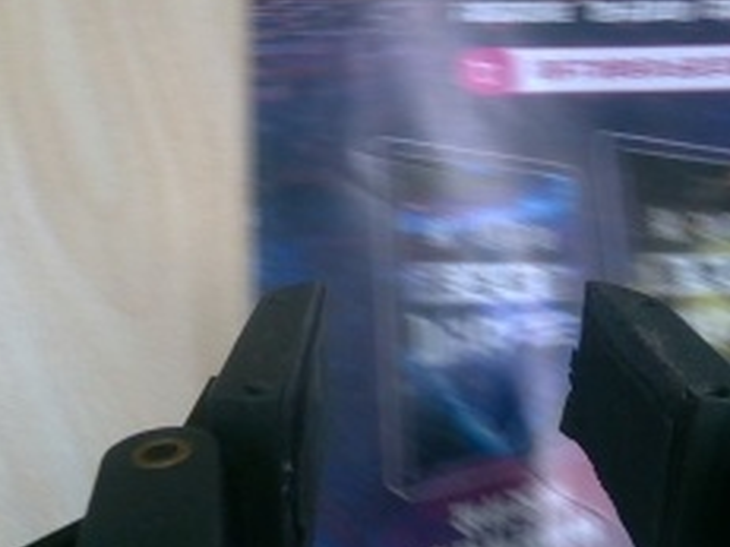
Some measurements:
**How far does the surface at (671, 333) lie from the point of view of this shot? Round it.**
Roughly 3 in.

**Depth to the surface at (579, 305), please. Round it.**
Roughly 5 in.

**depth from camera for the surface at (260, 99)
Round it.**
Roughly 6 in.

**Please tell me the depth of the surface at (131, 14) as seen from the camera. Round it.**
Roughly 6 in.

